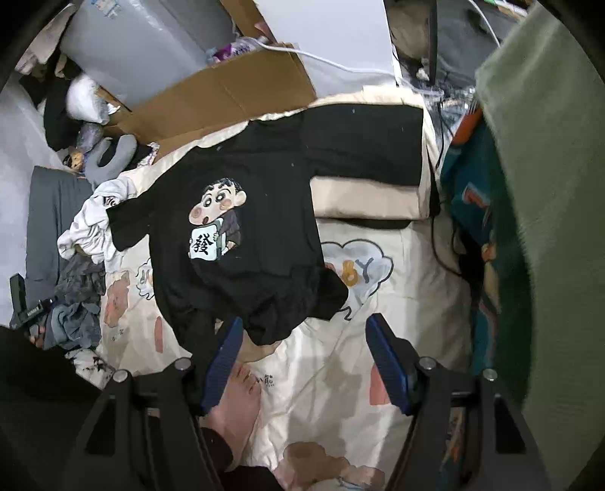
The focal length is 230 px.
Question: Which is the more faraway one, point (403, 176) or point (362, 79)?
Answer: point (362, 79)

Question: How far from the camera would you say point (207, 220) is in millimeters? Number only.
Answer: 500

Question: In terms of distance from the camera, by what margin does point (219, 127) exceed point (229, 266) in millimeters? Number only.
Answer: 200

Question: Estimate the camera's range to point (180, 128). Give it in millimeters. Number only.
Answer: 662

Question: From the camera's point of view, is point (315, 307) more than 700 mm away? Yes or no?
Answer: No

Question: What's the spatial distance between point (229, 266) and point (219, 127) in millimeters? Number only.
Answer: 503

